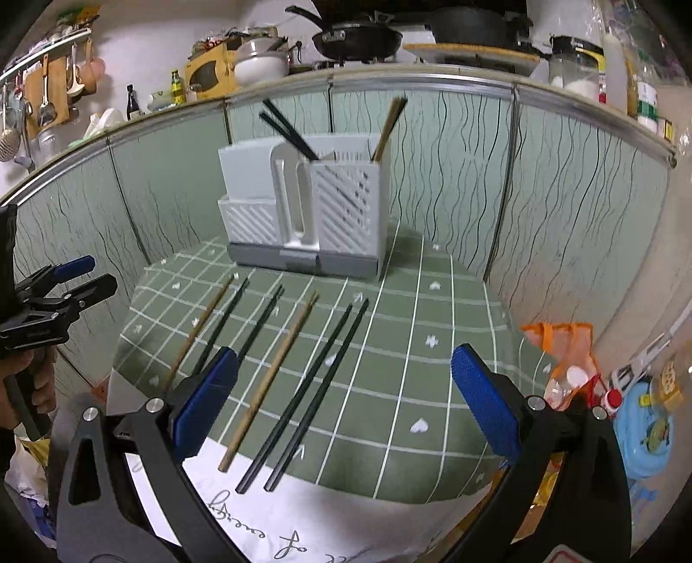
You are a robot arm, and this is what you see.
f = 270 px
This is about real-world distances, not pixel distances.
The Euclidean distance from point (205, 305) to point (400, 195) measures 20 in.
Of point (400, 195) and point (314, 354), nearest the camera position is point (314, 354).
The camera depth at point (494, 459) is 7 in.
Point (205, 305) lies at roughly 13 in from the camera.
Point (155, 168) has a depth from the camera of 25 in.
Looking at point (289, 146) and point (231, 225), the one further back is point (231, 225).
